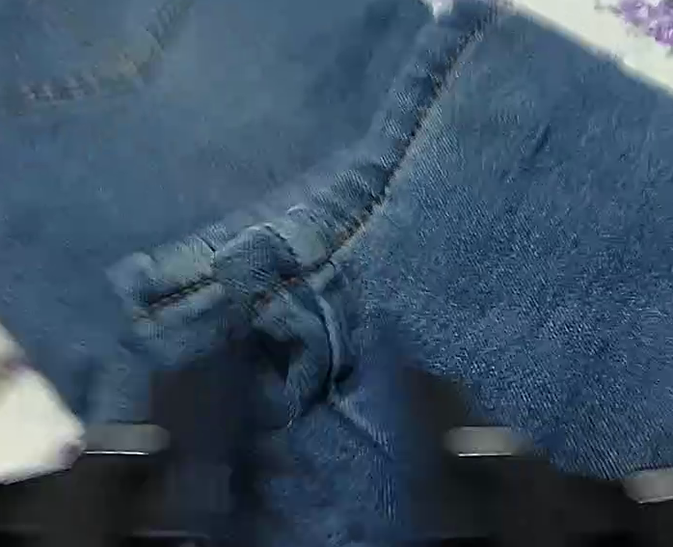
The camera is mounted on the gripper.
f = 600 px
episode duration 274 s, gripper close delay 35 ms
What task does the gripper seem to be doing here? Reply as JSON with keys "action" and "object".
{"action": "grasping or handling", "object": "blue denim garment"}
Compute the norm of the vector from the jeans @ (292,295) to the spot at (246,54). No need to be exact.
~9 cm
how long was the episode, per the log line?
274 s
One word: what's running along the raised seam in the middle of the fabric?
Stitching
What's the z-distance of the jeans @ (292,295) from the camera? No need to be exact.
~13 cm
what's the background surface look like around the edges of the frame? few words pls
white with some purple patterning
Compute the depth of the spot at (335,333) in camera coordinates. No need to be exact.
~13 cm
